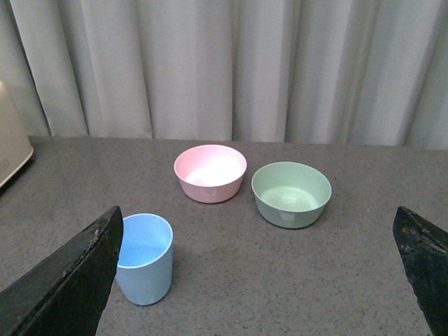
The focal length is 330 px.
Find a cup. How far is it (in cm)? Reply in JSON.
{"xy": [146, 252], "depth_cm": 41.6}
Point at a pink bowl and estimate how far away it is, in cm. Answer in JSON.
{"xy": [210, 170], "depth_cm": 60.2}
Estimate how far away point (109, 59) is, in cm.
61.3
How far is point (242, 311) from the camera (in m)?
0.37
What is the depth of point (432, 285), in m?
0.08
